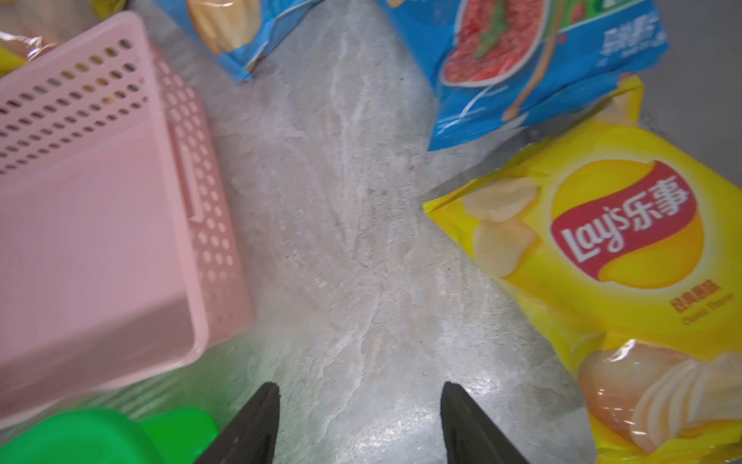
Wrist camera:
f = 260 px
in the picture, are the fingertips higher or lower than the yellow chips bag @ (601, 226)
Lower.
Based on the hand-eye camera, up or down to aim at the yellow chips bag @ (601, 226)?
up
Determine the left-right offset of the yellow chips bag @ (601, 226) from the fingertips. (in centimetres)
13.9 to the right
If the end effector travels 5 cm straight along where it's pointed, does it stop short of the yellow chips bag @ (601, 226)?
Yes.
